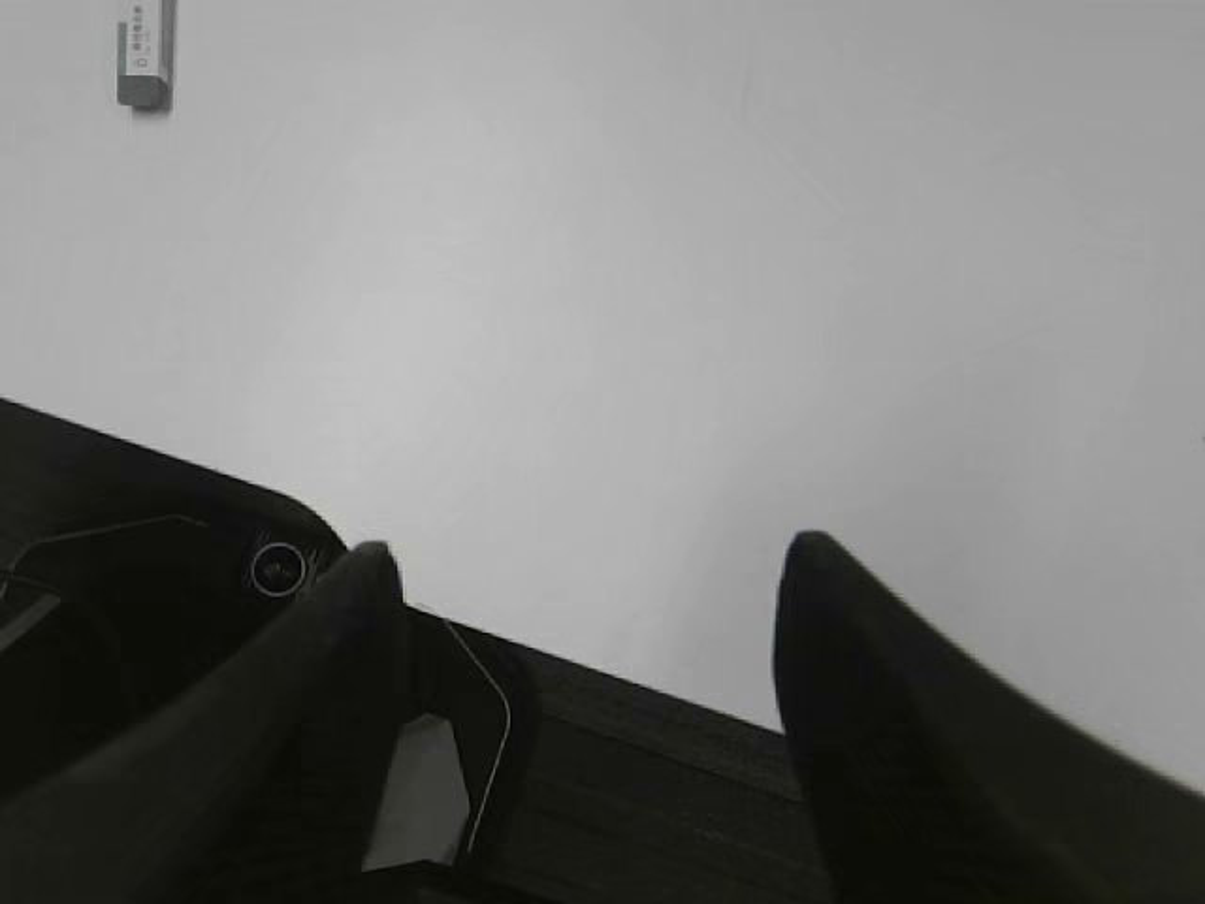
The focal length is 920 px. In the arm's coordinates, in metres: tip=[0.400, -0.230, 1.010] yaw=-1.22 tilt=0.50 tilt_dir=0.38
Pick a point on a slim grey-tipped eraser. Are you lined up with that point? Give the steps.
Slim grey-tipped eraser: pixel (157, 36)
Where the gripper would land: (596, 531)
Offset right in the picture ≈ -0.157 m
Offset up in the picture ≈ 0.181 m
Picture right, in the arm's axes = (cos(yaw), sin(yaw)) = (cos(-1.22), sin(-1.22)) = (0.344, -0.939)
Picture up, in the arm's axes = (-sin(yaw), cos(yaw)) = (0.939, 0.344)
Move = offset right · picture right + offset up · picture up = -0.157 · (0.344, -0.939) + 0.181 · (0.939, 0.344) = (0.116, 0.210) m
Goal = tip + move = (0.400, -0.230) + (0.116, 0.210) = (0.516, -0.020) m
Length of the move = √(0.116² + 0.210²) = 0.240 m
Lined up (within 0.02 m)? 0.240 ≥ 0.02, so no
